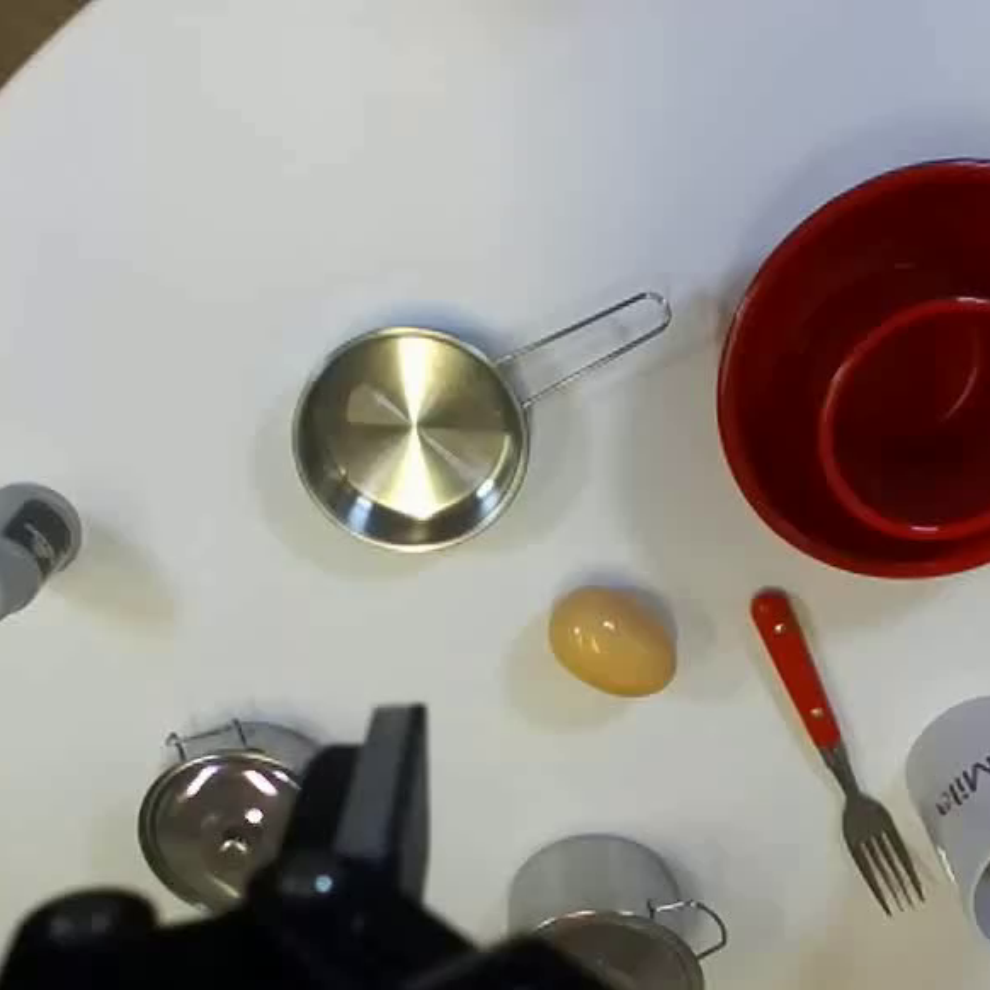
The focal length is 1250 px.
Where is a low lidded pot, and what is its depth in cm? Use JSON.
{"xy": [215, 836], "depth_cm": 61.2}
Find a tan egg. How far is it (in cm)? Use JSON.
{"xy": [611, 643], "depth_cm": 55.5}
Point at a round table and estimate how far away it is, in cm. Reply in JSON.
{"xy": [528, 153], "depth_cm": 50.4}
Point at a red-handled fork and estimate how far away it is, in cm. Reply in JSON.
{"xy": [807, 688], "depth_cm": 59.4}
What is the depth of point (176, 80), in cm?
49.5
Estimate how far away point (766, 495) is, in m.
0.514
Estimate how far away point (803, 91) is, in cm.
49.0
